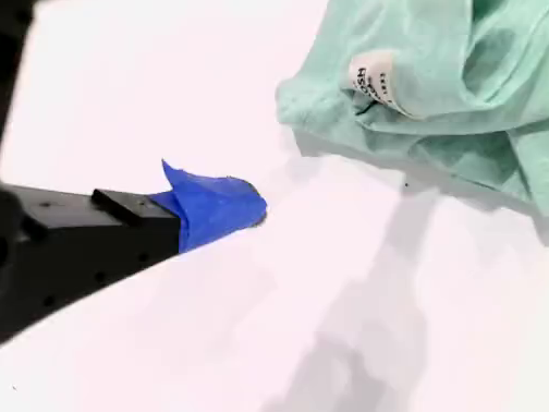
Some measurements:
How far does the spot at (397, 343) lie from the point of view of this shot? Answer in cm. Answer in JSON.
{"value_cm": 15.6}
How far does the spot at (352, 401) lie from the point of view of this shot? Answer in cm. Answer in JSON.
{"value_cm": 16.0}
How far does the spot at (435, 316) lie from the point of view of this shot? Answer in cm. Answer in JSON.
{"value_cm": 15.0}
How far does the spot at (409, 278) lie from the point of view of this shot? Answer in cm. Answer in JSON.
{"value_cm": 15.8}
